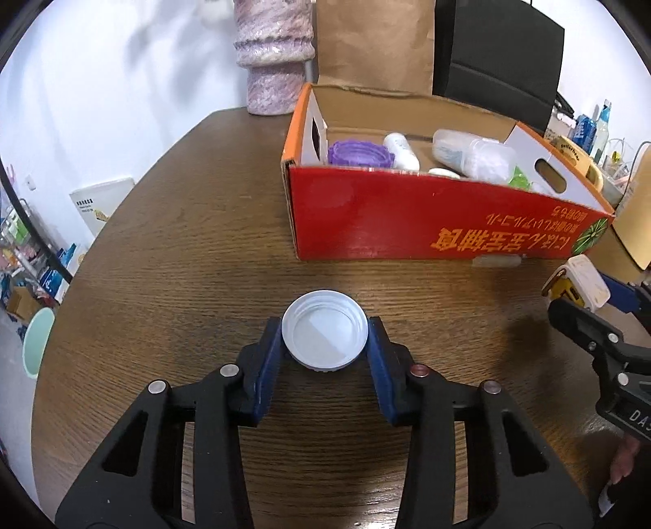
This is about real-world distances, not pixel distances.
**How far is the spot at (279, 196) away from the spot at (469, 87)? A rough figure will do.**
Close to 371 millimetres.

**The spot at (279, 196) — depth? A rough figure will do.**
210 millimetres, roughly.

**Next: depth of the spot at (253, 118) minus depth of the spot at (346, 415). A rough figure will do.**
by 257 millimetres

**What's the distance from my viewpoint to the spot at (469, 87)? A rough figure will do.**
It's roughly 291 millimetres from the lens.

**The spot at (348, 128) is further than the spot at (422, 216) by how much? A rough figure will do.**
170 millimetres behind.

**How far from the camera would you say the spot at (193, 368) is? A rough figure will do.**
Its depth is about 113 millimetres.

